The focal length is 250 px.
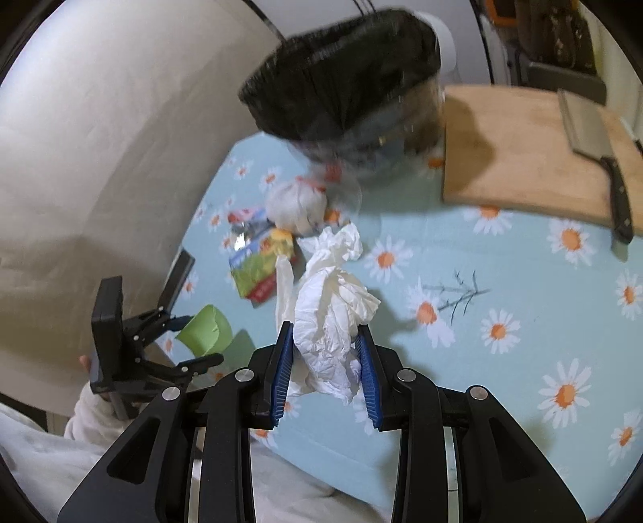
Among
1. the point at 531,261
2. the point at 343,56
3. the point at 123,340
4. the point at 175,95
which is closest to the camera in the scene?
the point at 343,56

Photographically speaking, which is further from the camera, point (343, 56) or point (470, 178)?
point (470, 178)

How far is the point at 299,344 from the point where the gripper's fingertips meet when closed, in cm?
2.5

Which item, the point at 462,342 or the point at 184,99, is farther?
the point at 184,99

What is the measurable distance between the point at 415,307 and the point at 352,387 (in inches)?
5.21

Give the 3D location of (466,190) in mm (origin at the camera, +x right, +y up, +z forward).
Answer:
(157, 83, 224)

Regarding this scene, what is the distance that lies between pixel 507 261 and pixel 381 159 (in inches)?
6.80

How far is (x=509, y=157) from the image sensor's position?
20.4cm

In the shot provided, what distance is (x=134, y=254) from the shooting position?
496 millimetres

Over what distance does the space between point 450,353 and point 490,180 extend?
0.612 ft

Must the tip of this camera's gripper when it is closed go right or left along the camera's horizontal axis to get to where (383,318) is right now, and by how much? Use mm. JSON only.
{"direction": "right", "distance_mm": 62}

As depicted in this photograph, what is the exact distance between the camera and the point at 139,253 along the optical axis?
50.6 centimetres

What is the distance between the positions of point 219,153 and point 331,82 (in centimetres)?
61.6

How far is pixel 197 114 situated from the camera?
1.841 feet

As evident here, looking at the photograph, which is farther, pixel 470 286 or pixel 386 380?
pixel 470 286

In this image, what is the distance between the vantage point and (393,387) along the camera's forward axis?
0.236 feet

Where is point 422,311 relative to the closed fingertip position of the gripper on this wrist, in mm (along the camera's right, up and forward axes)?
(98, -6, 93)

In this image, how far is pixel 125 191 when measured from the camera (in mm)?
451

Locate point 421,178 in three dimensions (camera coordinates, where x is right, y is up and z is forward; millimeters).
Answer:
(127, 112, 279)

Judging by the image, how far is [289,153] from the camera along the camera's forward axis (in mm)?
457

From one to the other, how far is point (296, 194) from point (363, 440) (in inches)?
11.88

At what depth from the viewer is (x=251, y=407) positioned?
0.064 meters

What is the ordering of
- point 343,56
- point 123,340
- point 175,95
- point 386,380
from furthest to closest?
point 175,95 → point 123,340 → point 343,56 → point 386,380

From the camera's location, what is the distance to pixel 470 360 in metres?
0.180

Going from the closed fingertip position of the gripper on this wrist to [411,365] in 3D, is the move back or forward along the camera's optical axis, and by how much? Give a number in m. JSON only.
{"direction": "forward", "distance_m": 0.078}

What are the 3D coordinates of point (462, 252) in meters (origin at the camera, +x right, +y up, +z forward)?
(0.144, 0.016, 0.221)

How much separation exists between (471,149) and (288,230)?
0.864ft
